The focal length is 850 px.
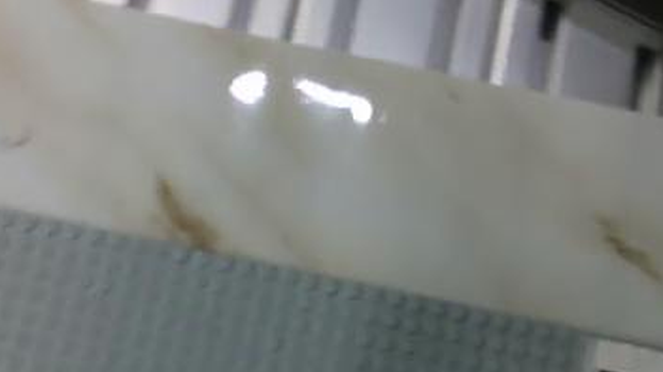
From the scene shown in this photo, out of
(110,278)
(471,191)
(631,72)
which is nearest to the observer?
(110,278)

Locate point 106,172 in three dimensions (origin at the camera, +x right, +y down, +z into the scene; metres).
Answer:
(-0.083, -0.005, 0.313)

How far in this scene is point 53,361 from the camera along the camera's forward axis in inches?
11.63

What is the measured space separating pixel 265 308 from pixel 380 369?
0.05m

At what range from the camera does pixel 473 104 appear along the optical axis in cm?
33.6

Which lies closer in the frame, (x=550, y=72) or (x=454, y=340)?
(x=454, y=340)

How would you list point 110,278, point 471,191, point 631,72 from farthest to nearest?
point 631,72 > point 471,191 > point 110,278

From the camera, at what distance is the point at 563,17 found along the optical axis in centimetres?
35.1

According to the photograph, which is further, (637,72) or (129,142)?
(637,72)

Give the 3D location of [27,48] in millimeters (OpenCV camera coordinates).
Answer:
(-115, -52, 321)

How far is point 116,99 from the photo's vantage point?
32.0 centimetres

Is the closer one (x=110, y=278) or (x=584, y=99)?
(x=110, y=278)

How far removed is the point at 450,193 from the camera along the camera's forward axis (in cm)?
32.6

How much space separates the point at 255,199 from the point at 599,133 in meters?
0.14

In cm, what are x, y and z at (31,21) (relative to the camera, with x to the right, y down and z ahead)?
(-11.4, -6.2, 32.3)

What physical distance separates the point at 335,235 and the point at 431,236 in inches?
1.43

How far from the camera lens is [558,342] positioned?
1.038 ft

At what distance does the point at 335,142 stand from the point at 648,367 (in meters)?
0.14

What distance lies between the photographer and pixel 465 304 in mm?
317

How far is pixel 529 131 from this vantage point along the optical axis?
1.102ft

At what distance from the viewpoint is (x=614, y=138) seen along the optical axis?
1.112ft

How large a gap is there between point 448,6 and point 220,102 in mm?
100

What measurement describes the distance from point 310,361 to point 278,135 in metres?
0.09
